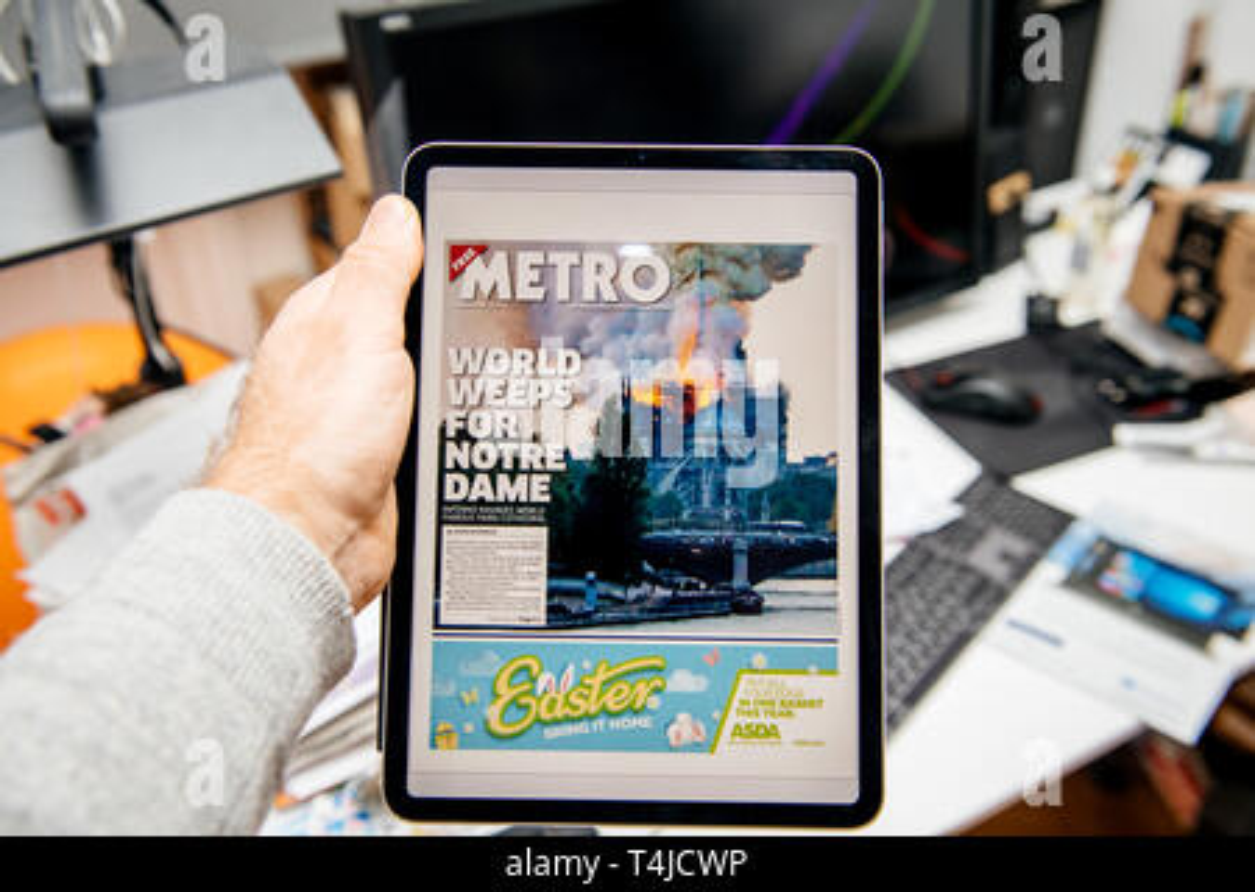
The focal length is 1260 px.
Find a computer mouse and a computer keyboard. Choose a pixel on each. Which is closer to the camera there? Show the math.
Computer mouse: at (980, 397), depth ≈ 114.2 cm
Computer keyboard: at (957, 583), depth ≈ 98.7 cm
Depths: 98.7 < 114.2
Closer to the camera: computer keyboard
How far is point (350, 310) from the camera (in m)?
0.711
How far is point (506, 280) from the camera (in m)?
0.725
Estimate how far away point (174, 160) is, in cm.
81.9
